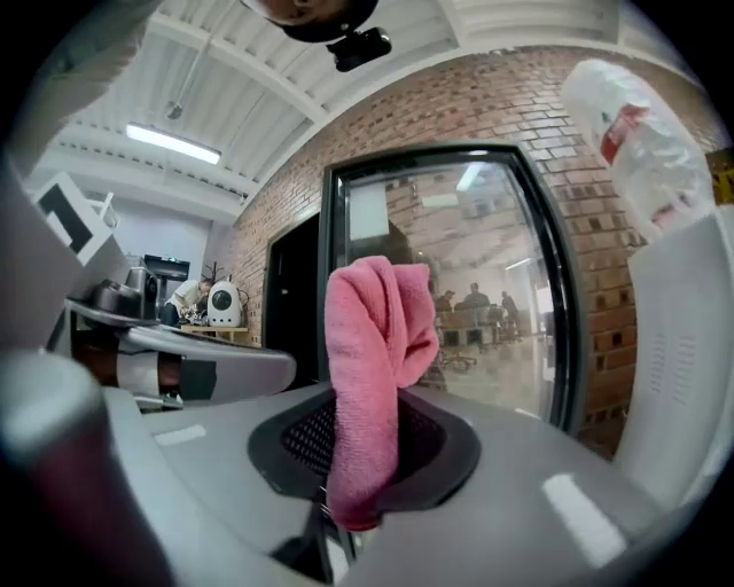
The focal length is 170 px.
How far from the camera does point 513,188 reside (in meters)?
0.202

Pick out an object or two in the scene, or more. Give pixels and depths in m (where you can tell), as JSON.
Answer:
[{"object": "glass door", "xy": [493, 298]}, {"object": "cloth", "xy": [375, 327], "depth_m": 0.088}]

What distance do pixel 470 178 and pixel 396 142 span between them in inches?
30.64

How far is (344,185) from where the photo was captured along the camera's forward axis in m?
0.280

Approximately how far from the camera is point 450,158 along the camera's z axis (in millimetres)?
229

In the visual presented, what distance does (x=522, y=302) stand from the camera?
0.185 m

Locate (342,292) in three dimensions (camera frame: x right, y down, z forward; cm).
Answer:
(-1.4, -0.2, 9.1)

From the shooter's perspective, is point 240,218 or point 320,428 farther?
point 240,218

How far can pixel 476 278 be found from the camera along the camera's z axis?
0.702 ft

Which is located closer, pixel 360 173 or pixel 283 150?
pixel 360 173

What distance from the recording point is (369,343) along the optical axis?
0.266 feet

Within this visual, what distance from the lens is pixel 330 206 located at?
26.1 centimetres

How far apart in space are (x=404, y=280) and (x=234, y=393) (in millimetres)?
114

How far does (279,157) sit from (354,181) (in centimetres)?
250.2

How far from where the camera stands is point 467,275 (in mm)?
218

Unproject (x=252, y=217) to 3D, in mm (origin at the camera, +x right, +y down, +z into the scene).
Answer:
(-1420, -975, 1789)

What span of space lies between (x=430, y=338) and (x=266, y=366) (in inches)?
4.03

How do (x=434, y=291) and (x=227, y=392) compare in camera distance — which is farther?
(x=434, y=291)
